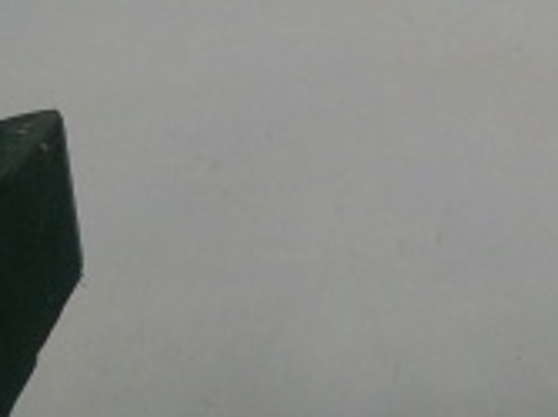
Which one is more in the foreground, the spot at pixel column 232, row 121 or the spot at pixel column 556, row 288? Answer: The nearer one is the spot at pixel column 556, row 288.
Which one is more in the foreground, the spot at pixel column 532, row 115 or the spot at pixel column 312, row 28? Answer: The nearer one is the spot at pixel column 532, row 115.
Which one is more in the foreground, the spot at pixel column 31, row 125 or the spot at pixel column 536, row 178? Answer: The nearer one is the spot at pixel column 31, row 125.
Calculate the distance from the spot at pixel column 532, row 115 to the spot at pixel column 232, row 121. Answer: Around 0.088 metres.
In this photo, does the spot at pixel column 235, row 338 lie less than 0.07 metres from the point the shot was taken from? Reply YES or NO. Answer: NO
